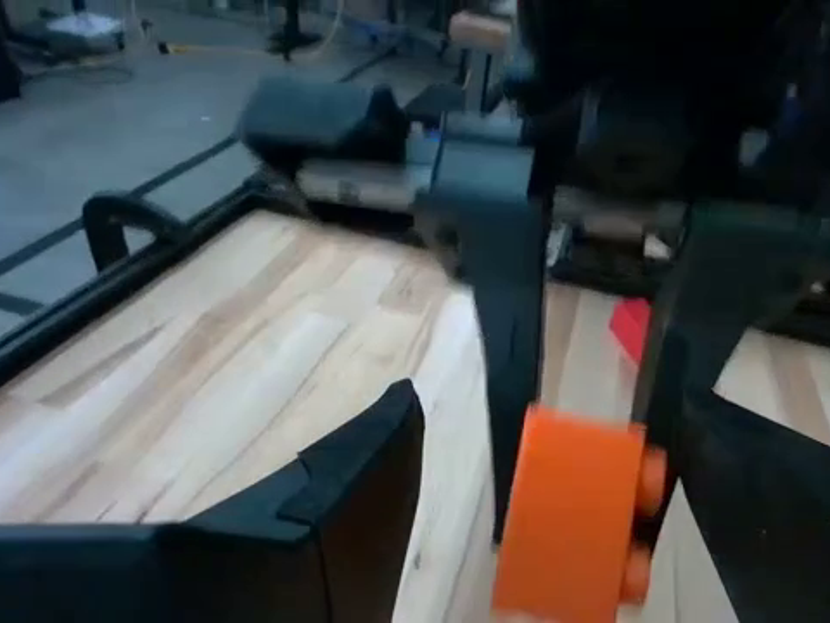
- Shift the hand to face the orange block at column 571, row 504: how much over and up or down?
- right 0.2 cm, down 0.2 cm
